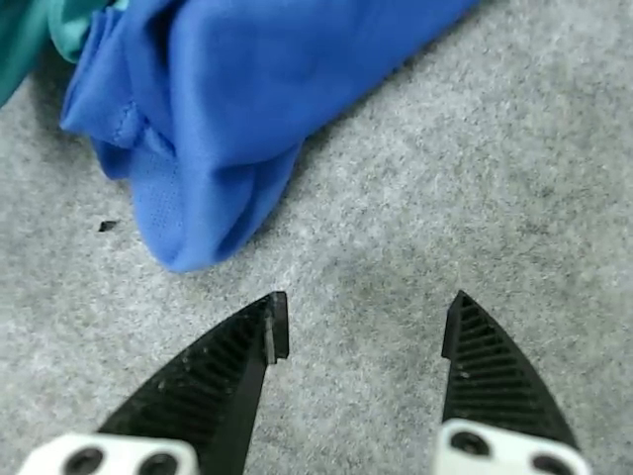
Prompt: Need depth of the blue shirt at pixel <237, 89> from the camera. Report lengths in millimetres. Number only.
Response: 112

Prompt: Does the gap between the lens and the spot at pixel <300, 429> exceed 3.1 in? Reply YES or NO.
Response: YES.

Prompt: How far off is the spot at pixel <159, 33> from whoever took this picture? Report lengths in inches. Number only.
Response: 4.0

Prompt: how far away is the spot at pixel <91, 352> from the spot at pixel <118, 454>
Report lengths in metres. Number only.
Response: 0.101

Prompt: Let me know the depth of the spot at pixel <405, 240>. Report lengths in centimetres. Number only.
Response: 15.9

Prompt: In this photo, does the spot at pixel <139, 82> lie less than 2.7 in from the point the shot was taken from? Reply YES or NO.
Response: NO.

